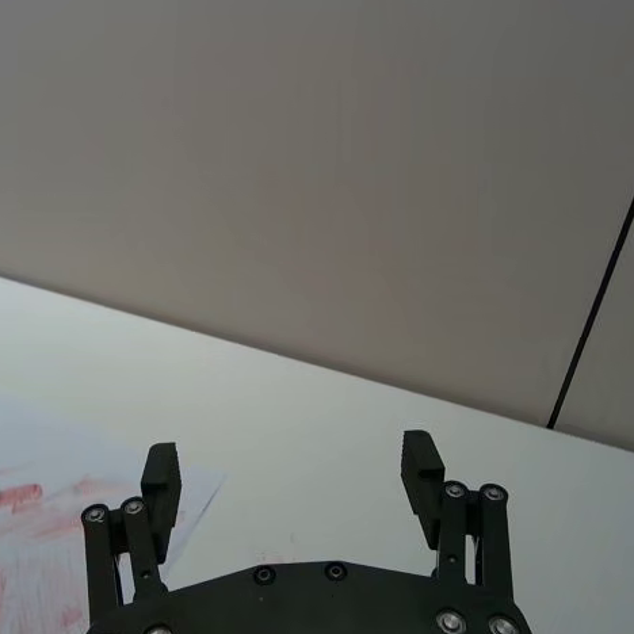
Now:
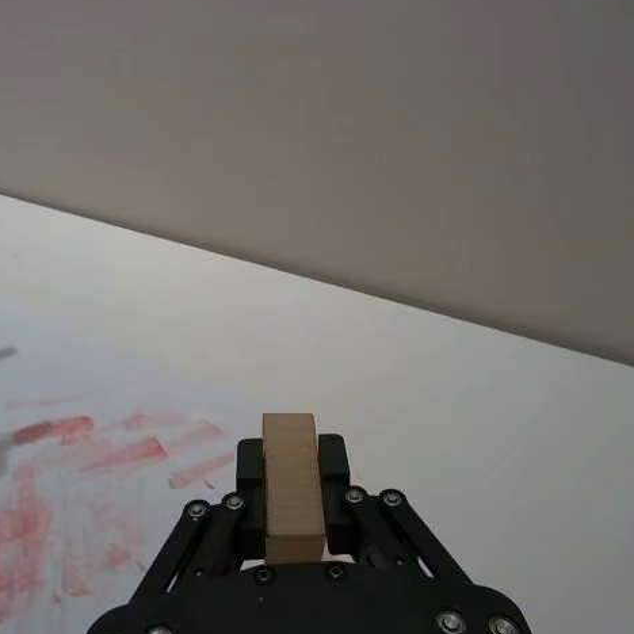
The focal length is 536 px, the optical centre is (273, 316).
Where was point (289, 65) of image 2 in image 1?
[220, 164]
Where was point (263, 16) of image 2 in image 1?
[197, 123]
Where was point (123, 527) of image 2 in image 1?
[75, 588]
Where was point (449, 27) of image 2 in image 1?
[351, 146]
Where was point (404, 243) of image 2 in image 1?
[322, 315]
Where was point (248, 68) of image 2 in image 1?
[184, 164]
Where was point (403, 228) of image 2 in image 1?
[320, 303]
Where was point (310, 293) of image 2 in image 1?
[241, 358]
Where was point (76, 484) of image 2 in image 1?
[28, 550]
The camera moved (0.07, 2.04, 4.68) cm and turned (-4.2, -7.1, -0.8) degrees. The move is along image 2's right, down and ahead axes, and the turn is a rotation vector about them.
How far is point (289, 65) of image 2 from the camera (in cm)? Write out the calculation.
Match in image 1: (220, 164)
Lens distortion: small
Corrected for the turn = (220, 164) rotated by (4.2, 7.1, 0.8) degrees = (289, 121)
Parallax in y = 121 − 65 = 56 px
Pixels from centre = 121 − 316 = -195 px
Depth = (focal length × move down − pixels from centre × move ahead) ÷ parallax = (536 × 2.04 − (-195) × 4.68) ÷ 56 = (1093.44 − (-912.6)) ÷ 56 = 2006.04 ÷ 56 = 35.8 cm
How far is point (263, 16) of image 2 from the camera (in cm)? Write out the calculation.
Match in image 1: (197, 123)
Lens distortion: small
Corrected for the turn = (197, 123) rotated by (4.2, 7.1, 0.8) degrees = (266, 79)
Parallax in y = 79 − 16 = 63 px
Pixels from centre = 79 − 316 = -237 px
Depth = (focal length × move down − pixels from centre × move ahead) ÷ parallax = (536 × 2.04 − (-237) × 4.68) ÷ 63 = (1093.44 − (-1109.16)) ÷ 63 = 2202.6 ÷ 63 = 35.0 cm
